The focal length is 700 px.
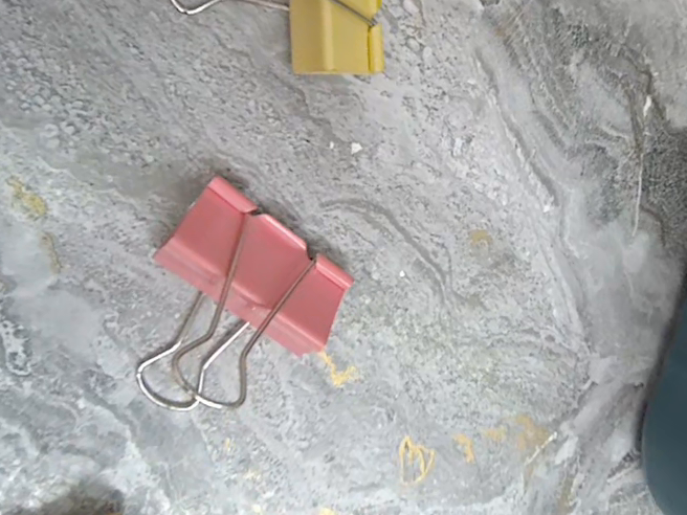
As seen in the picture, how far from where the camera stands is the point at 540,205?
0.24 metres

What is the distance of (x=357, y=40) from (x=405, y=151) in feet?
0.13

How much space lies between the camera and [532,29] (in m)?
0.23

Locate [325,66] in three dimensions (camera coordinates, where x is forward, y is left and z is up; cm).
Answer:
(19.5, 0.4, 4.9)

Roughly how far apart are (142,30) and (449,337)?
0.13 meters

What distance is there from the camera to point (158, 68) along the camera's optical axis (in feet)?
0.68

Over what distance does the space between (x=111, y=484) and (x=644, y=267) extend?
0.611 ft

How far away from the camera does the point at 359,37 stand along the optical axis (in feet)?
0.66

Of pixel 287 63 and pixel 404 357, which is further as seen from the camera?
pixel 404 357

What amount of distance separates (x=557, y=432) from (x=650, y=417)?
36 millimetres

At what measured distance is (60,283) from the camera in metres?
0.21

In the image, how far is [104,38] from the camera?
203 mm

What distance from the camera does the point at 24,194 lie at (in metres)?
0.21

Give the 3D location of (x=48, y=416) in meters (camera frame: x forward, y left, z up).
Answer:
(0.220, 0.076, -0.039)

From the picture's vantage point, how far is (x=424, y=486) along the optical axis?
9.79 inches

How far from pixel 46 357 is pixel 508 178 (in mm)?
143

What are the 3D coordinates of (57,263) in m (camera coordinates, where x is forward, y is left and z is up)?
(0.212, 0.073, 0.000)

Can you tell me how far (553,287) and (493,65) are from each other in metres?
0.08

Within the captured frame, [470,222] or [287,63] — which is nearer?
[287,63]

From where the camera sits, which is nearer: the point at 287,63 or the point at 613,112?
the point at 287,63

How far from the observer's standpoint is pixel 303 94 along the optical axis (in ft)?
0.71
